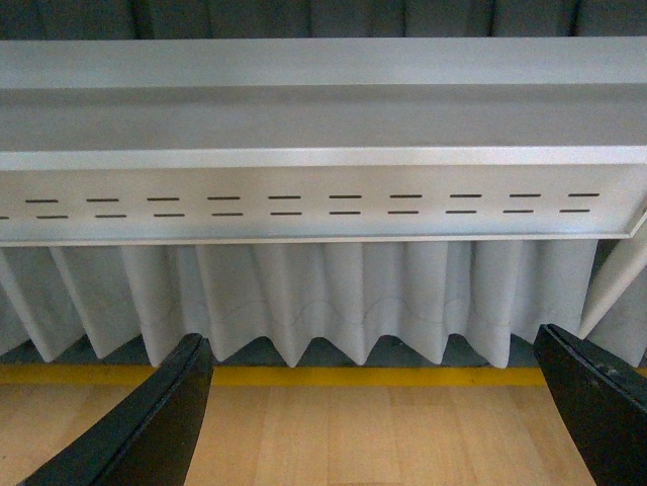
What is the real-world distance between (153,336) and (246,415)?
0.23m

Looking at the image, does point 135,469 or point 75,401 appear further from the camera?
point 75,401

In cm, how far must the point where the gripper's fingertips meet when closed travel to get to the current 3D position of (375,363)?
73.0

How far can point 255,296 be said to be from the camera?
2.667ft

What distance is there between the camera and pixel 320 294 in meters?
0.80

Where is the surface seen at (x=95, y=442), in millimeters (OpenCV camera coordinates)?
(-37, 32, 65)

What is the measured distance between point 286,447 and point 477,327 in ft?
1.37

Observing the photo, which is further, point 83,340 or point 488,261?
point 83,340

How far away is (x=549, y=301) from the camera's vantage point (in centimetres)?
73.0

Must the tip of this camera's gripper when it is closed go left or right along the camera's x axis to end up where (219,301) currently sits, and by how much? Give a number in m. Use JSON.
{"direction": "left", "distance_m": 0.205}

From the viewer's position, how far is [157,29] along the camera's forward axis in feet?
1.81

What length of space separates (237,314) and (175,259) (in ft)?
0.53

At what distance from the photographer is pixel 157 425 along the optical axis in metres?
0.07

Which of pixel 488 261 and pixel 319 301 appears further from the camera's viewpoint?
pixel 319 301

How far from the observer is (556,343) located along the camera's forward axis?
3.57 inches

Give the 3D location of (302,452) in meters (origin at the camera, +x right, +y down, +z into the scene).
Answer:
(-0.036, 0.350, 0.687)

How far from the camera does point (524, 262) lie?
73.1cm

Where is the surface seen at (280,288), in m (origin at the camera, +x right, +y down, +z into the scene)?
(-0.079, 0.073, 0.734)

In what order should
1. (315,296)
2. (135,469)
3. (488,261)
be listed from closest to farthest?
(135,469)
(488,261)
(315,296)

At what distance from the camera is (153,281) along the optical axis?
29.16 inches

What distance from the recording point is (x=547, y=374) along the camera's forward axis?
95 millimetres

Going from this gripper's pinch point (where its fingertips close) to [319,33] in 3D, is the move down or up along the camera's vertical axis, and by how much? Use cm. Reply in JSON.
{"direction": "up", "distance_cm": 31.4}

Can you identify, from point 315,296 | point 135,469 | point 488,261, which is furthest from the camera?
point 315,296

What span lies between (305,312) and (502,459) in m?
0.43

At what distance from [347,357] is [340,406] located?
96 mm

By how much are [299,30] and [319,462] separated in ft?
2.21

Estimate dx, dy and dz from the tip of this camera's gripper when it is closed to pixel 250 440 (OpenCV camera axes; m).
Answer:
(-0.136, 0.313, 0.597)
